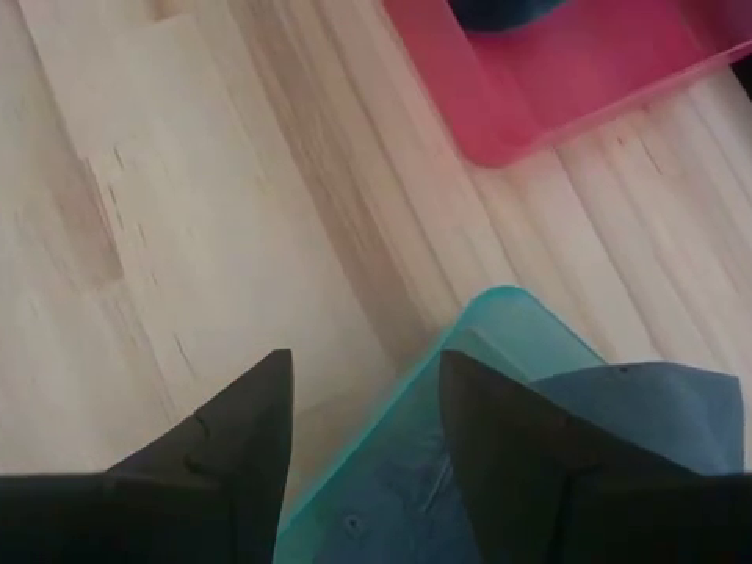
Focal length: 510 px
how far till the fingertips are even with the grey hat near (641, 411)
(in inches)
roughly 1.9 inches
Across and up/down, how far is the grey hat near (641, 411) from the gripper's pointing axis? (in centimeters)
right: 9.6 centimeters, then down: 4.4 centimeters
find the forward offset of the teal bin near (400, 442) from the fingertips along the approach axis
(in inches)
roughly 3.0 inches
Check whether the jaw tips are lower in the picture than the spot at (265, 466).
no
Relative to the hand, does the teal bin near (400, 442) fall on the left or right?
right
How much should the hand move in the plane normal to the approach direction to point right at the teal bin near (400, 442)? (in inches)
right: 0.8 inches, then down: 3.1 inches
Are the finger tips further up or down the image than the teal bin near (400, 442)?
up
